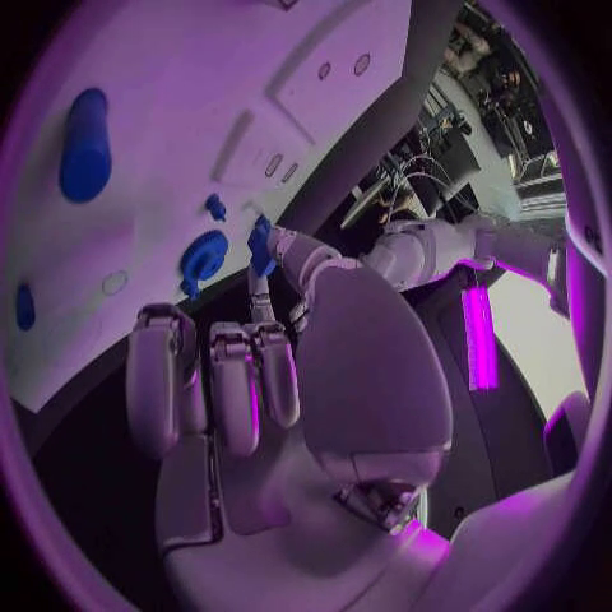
Relative to the point at column 278, row 114, the point at column 256, row 189 is further back by 7.2 cm.
Relative to the point at column 223, row 168, the point at column 353, row 212 is further back by 133.2 cm.
Relative to the point at column 193, row 156, the point at column 328, row 153 is further back by 13.5 cm.
Seen from the camera, the point at column 204, row 163 lies at a depth of 9.7 cm.
